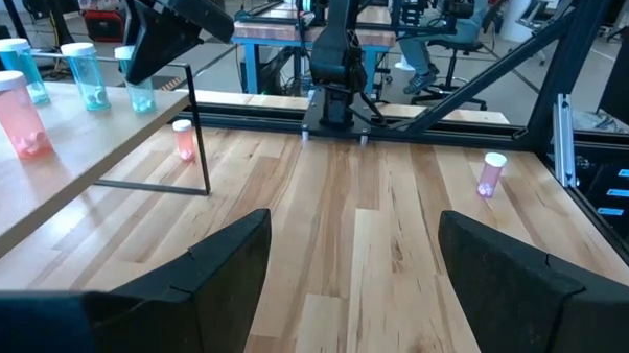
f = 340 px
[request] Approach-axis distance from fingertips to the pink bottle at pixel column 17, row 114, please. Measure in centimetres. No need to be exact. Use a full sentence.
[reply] In the gripper's forward direction, the gap from the tips to the pink bottle at pixel column 17, row 114 measures 15 centimetres.
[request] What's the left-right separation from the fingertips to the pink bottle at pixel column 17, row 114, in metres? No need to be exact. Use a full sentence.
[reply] Laterally, the pink bottle at pixel column 17, row 114 lies away from the gripper tips by 0.25 metres left.
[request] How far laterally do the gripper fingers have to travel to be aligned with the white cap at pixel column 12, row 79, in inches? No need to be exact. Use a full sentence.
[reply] For the fingers to line up with the white cap at pixel column 12, row 79, the hand should shift 10 inches left.
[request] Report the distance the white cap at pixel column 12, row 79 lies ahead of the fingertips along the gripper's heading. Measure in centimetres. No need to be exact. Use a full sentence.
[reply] Depth-wise, along the approach, the white cap at pixel column 12, row 79 lies in front of the fingers by 15 centimetres.
